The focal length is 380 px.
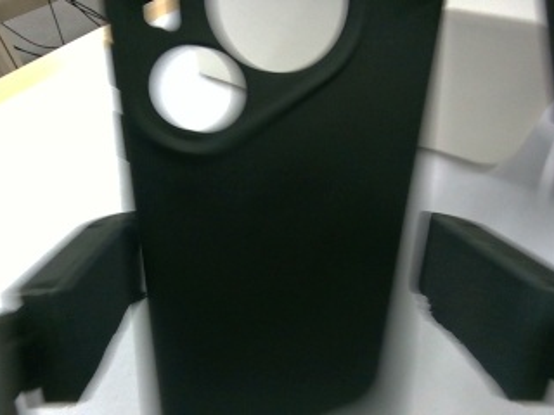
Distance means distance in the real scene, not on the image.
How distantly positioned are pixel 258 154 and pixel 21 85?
1.342 feet

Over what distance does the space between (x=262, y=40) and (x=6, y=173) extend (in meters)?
0.214

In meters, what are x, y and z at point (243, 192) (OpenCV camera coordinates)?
(-0.008, -0.003, 0.089)

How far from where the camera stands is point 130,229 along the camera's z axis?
0.090 metres

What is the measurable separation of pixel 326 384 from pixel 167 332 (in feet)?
0.133

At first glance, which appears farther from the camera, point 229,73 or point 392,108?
point 229,73

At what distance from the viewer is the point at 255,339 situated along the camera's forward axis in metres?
0.092

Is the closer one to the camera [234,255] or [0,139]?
[234,255]

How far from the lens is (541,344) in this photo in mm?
66

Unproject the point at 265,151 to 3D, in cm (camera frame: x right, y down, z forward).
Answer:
(-0.3, -1.3, 8.6)

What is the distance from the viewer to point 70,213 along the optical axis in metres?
0.235

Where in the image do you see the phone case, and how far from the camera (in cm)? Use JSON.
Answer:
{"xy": [262, 215], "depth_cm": 9.1}

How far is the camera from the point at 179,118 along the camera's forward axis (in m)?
0.305

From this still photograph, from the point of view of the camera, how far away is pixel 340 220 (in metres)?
0.091

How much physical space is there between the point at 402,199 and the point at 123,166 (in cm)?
22.7

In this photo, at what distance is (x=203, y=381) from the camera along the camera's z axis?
91 mm

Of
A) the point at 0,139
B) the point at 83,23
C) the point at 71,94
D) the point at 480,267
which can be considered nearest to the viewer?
the point at 480,267

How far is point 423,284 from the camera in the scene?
0.096 metres
